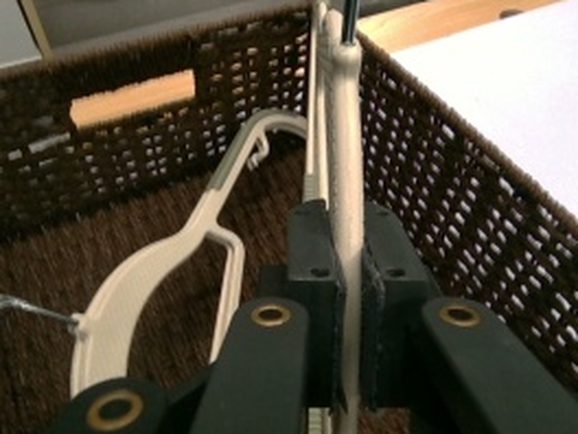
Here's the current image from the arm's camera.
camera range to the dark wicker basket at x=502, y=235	24.4 centimetres.
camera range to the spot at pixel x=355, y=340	8.7 centimetres.
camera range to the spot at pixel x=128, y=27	156.1 centimetres.
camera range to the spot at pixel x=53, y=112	27.9 centimetres.
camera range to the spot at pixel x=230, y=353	6.5 centimetres.
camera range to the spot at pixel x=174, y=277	31.4 centimetres.
